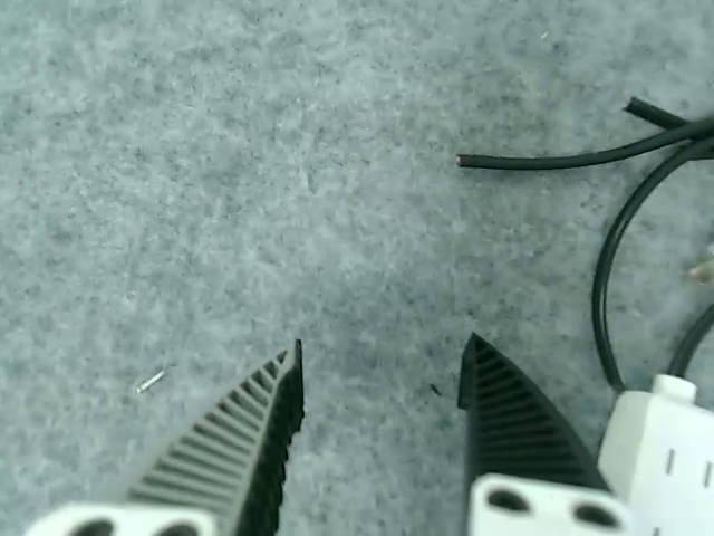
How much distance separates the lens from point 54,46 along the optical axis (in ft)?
0.538

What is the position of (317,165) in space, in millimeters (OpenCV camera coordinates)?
(-12, -34, 166)

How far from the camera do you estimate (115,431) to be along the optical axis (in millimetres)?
152

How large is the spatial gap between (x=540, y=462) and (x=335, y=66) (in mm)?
137

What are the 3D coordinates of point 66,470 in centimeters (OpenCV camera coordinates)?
(-8.5, 6.0, 15.0)

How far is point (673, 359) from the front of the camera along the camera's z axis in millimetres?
164

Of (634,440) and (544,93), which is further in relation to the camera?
(544,93)

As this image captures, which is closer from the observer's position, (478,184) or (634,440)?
(634,440)

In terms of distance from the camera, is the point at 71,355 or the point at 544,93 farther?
the point at 544,93

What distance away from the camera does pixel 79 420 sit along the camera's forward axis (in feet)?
0.498

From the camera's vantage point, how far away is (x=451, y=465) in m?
0.158

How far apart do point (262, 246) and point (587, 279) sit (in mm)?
108

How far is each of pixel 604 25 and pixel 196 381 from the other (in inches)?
7.27

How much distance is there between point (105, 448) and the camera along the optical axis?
0.151 m

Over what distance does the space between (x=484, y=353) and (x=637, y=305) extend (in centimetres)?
7.9

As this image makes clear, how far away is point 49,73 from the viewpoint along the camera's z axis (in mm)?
163

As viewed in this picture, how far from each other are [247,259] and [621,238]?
4.92 inches

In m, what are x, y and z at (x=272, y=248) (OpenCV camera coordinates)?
(-0.026, -0.006, 0.162)

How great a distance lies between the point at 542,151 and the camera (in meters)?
0.172

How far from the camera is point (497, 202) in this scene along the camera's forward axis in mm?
169

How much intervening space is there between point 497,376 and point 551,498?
0.129 ft
